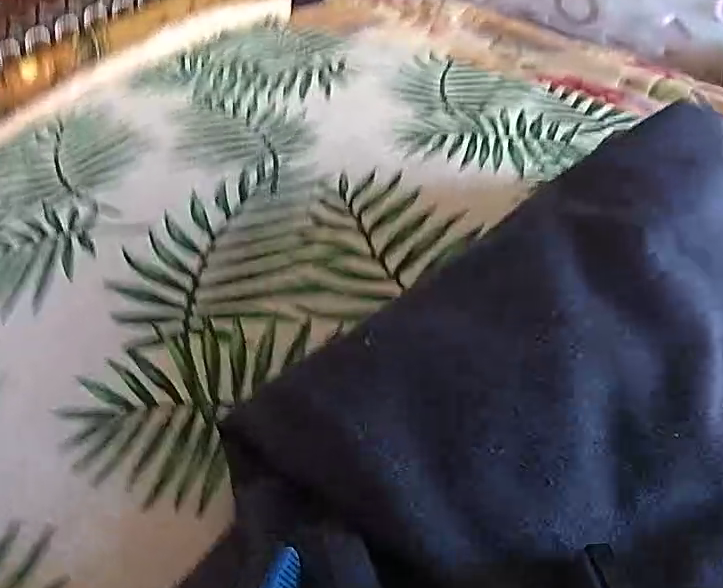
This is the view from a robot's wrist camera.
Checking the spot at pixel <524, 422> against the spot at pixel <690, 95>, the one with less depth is the spot at pixel <524, 422>.
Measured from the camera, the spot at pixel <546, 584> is 104 mm away.
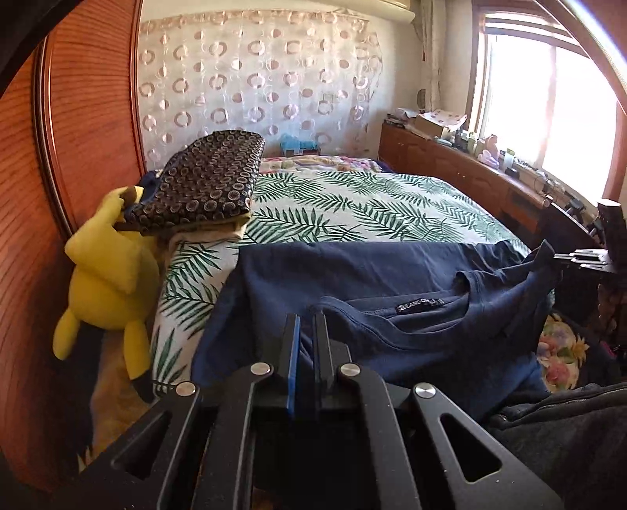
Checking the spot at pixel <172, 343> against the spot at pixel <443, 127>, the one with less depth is the spot at pixel <172, 343>.
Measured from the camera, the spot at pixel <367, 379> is 67 mm away.
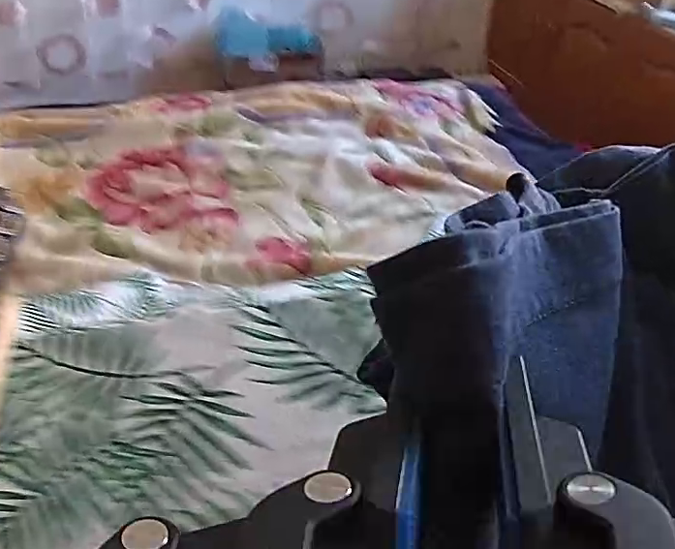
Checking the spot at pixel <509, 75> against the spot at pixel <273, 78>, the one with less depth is the spot at pixel <273, 78>.
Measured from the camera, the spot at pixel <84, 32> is 1653 mm away.
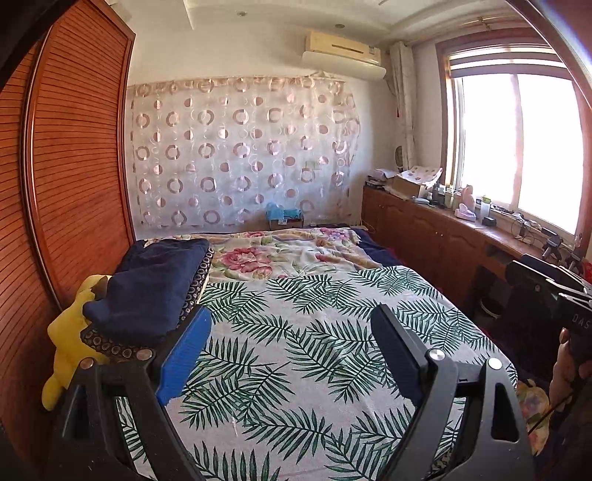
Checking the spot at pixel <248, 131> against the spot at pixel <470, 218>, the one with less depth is the spot at pixel <470, 218>.
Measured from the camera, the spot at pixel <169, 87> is 1471 mm away.
